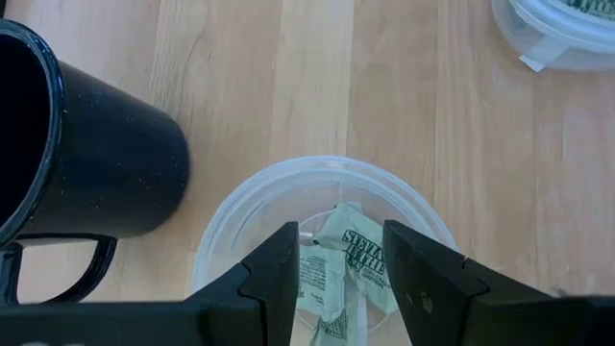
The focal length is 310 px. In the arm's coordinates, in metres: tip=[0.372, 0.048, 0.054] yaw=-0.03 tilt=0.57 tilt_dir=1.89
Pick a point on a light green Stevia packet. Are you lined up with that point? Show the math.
Light green Stevia packet: at (351, 234)
Where the gripper would land: (352, 232)
Error right in the image ≈ -0.001 m
Error up in the image ≈ -0.001 m
Image right, in the arm's axes = (cos(yaw), sin(yaw)) = (cos(-0.03), sin(-0.03)) = (1.000, -0.030)
Image up, in the arm's axes = (-sin(yaw), cos(yaw)) = (0.030, 1.000)
Move = error right × image right + error up × image up = -0.001 × (1.000, -0.030) + (-0.001) × (0.030, 1.000) = (-0.001, -0.001) m
Target = tip + move = (0.372, 0.048) + (-0.001, -0.001) = (0.371, 0.047) m
Length of the move = √((-0.001)² + (-0.001)²) = 0.001 m
Lined up (within 0.02 m)? 0.001 < 0.02, so yes
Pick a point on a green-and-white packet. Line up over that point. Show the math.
Green-and-white packet: at (321, 260)
Where the gripper would land: (352, 232)
Error right in the image ≈ -0.016 m
Error up in the image ≈ -0.013 m
Image right, in the arm's axes = (cos(yaw), sin(yaw)) = (cos(-0.03), sin(-0.03)) = (1.000, -0.030)
Image up, in the arm's axes = (-sin(yaw), cos(yaw)) = (0.030, 1.000)
Move = error right × image right + error up × image up = -0.016 × (1.000, -0.030) + (-0.013) × (0.030, 1.000) = (-0.016, -0.013) m
Target = tip + move = (0.372, 0.048) + (-0.016, -0.013) = (0.356, 0.035) m
Length of the move = √((-0.016)² + (-0.013)²) = 0.021 m
Lined up before the move (within 0.02 m)? 0.021 ≥ 0.02, so no
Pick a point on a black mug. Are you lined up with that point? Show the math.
Black mug: at (94, 168)
Where the gripper would land: (352, 232)
Error right in the image ≈ -0.105 m
Error up in the image ≈ 0.027 m
Image right, in the arm's axes = (cos(yaw), sin(yaw)) = (cos(-0.03), sin(-0.03)) = (1.000, -0.030)
Image up, in the arm's axes = (-sin(yaw), cos(yaw)) = (0.030, 1.000)
Move = error right × image right + error up × image up = -0.105 × (1.000, -0.030) + 0.027 × (0.030, 1.000) = (-0.104, 0.030) m
Target = tip + move = (0.372, 0.048) + (-0.104, 0.030) = (0.268, 0.078) m
Length of the move = √((-0.104)² + 0.030²) = 0.108 m
Lined up (within 0.02 m)? 0.108 ≥ 0.02, so no
